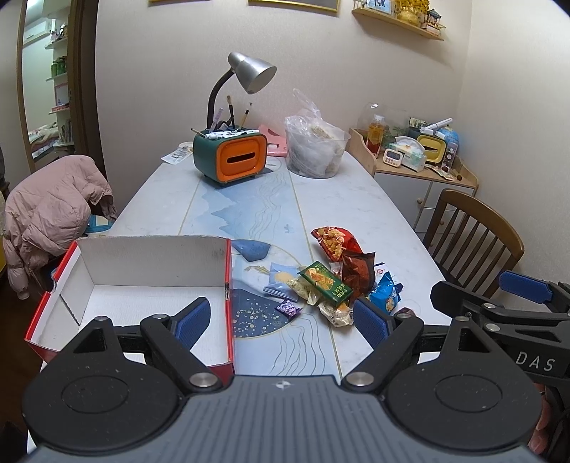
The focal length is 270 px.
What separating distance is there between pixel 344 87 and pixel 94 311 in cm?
123.1

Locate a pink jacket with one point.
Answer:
[50,210]

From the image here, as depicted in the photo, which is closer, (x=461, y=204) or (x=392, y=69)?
(x=461, y=204)

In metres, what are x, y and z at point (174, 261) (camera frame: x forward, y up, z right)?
(0.416, -0.040, -0.178)

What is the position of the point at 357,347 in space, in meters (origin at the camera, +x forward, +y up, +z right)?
(0.386, -0.175, 0.119)

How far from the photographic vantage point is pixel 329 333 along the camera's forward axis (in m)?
0.407

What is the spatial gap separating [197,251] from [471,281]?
1114 millimetres

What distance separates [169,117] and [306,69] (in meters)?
0.660

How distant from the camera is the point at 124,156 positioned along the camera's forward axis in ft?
3.802

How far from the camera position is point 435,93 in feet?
3.479

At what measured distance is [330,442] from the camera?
40 millimetres

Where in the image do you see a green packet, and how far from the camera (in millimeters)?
(324, 283), 423 millimeters

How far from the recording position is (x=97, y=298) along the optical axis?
0.394m

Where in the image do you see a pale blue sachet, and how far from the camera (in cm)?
[280, 281], 46.5 cm

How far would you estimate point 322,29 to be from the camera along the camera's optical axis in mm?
890

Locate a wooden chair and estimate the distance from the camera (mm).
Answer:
(470, 235), 918 mm

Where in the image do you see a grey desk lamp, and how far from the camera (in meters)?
(251,73), 0.767 meters

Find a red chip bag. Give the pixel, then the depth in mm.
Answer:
(335,240), 516 mm

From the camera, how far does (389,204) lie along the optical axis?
0.786m

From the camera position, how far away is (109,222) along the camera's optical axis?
3.344 feet

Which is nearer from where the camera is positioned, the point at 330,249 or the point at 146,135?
the point at 330,249

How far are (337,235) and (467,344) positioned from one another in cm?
45.3

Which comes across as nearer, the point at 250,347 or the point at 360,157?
the point at 250,347
